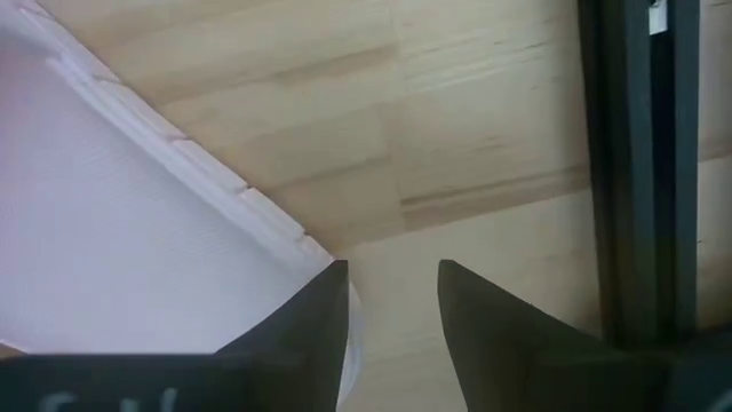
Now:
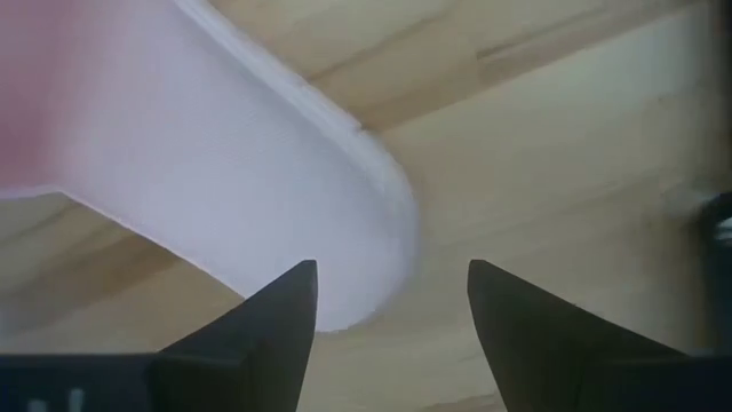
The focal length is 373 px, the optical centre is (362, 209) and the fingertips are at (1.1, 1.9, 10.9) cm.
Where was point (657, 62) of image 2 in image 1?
[546, 230]
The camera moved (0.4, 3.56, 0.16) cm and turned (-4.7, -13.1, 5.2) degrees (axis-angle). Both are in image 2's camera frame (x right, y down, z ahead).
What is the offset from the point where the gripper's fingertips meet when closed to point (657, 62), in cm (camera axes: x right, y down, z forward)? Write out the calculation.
Same point in image 1: (546, 230)
Lens distortion: small
With the camera's turn undone = (546, 230) rotated by (4.7, 13.1, -5.2) degrees = (668, 176)
Disparity in y = 176 - 62 = 114 px
Pixels from centre = 176 - 209 = -33 px
Depth = (focal length * move down - pixels from centre * move ahead) / disparity = (373 * 3.56 - (-33) * 0.16) / 114 = (1327.88 - (-5.28)) / 114 = 1333.16 / 114 = 11.7 cm
Right of the camera: about 9.4 cm
Down from the camera: about -4.7 cm
Offset = (right, down, depth) - fingertips = (9.4, -4.7, 11.7) - (1.1, 1.9, 10.9) = (8.3, -6.6, 0.8) cm
If I closed now, would that point be between the fingertips? no
